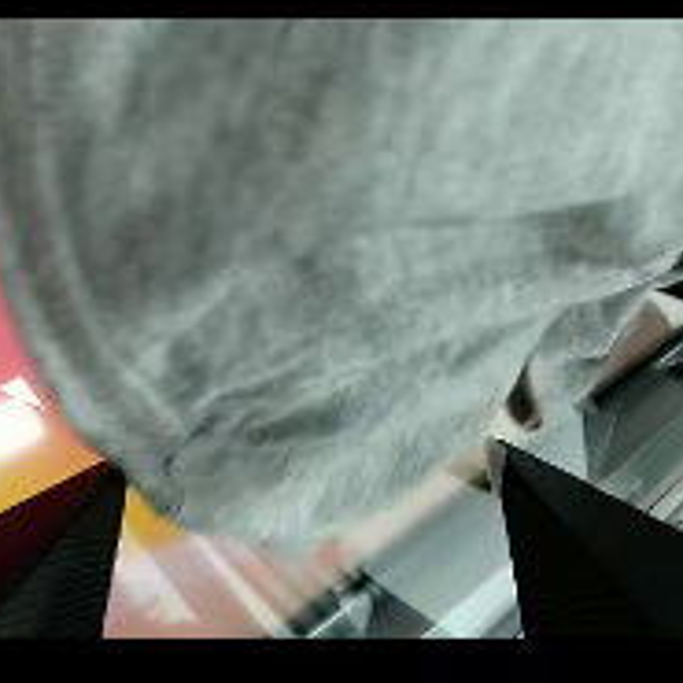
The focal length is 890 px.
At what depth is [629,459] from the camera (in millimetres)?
434

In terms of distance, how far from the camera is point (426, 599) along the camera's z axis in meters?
0.361

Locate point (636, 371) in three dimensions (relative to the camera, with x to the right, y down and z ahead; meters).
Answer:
(0.144, 0.014, 0.437)

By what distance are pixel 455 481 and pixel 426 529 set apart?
0.076 feet

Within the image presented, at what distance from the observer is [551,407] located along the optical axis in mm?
392

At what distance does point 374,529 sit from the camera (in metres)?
0.346

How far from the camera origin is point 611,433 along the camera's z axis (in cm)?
42.8

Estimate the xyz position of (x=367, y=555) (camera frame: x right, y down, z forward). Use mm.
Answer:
(10, 84, 348)

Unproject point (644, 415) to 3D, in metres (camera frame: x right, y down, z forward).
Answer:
(0.148, 0.036, 0.440)

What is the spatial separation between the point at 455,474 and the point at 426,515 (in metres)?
0.021

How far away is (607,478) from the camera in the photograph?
1.392 feet

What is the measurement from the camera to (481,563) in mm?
372

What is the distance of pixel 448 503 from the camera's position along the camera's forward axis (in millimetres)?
364

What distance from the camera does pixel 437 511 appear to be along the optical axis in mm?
362
